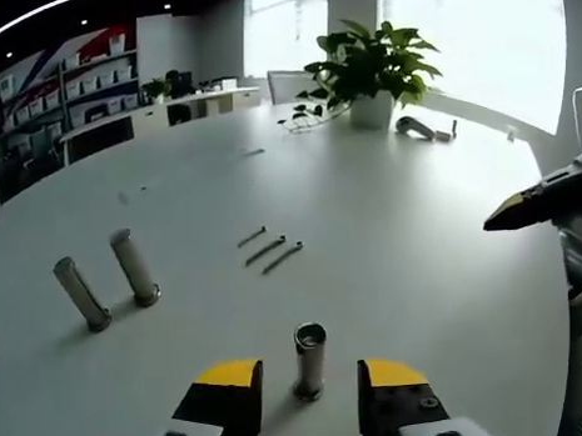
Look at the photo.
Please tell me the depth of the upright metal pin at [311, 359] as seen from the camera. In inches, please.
It's roughly 3.9 inches from the lens.
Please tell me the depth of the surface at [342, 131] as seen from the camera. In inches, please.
It's roughly 27.7 inches from the lens.
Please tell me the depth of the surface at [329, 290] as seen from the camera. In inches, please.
It's roughly 8.1 inches from the lens.
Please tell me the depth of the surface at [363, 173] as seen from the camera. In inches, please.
It's roughly 16.8 inches from the lens.
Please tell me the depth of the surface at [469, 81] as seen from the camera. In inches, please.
It's roughly 64.0 inches from the lens.
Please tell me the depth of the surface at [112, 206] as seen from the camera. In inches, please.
It's roughly 13.9 inches from the lens.
